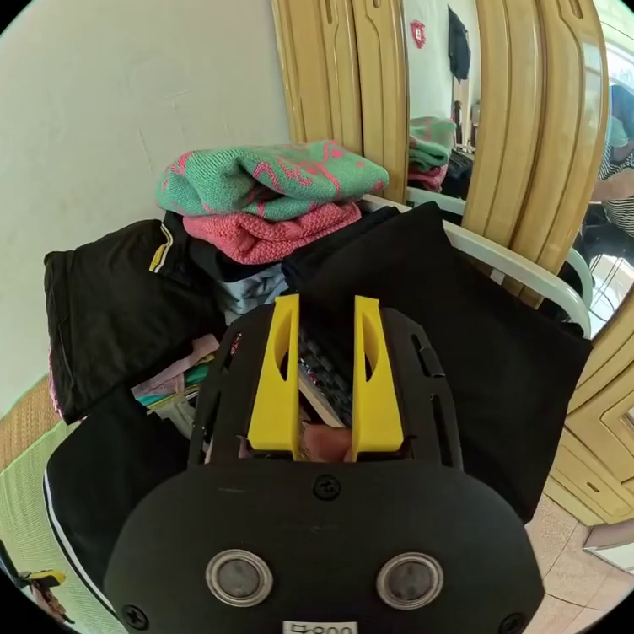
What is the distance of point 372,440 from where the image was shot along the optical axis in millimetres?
61

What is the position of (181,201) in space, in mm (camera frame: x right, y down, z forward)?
(-191, -158, 275)

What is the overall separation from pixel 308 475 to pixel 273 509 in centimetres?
1.1

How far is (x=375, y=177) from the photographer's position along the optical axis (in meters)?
0.328

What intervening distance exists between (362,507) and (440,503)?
1.9 cm

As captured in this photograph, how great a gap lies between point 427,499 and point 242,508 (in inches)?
1.66

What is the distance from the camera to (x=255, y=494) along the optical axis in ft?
0.147

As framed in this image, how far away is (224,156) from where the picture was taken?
0.727 ft

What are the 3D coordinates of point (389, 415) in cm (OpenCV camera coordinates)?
(2.2, 3.0, 6.7)

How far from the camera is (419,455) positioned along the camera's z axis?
0.056 meters

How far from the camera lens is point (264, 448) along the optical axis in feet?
0.201

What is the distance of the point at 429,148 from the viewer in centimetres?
47.5

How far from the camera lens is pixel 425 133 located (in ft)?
1.773

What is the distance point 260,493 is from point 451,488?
0.045m

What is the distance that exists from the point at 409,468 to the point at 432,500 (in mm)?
10

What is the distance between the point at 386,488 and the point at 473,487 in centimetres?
2.3

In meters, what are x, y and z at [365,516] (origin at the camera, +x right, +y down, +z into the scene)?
(0.010, 0.044, 0.041)

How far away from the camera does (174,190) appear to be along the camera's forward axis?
0.265m
